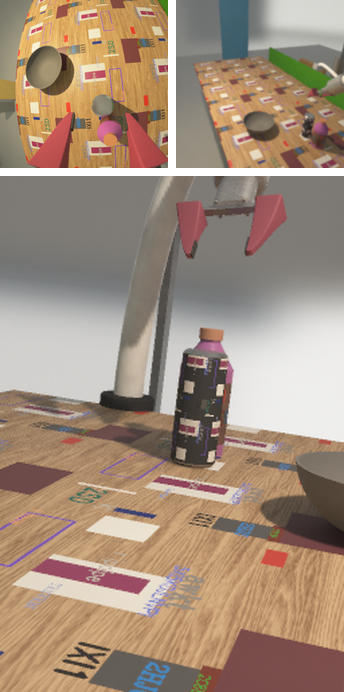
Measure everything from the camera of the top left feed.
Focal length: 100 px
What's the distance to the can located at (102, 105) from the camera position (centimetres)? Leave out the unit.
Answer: 23.2
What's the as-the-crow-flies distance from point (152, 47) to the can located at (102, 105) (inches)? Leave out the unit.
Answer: 13.0
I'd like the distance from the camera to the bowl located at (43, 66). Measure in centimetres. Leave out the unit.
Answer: 43.0
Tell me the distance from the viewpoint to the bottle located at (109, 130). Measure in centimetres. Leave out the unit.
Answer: 22.2
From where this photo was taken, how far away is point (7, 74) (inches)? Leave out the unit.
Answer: 62.8
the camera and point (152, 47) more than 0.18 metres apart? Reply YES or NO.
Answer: YES.
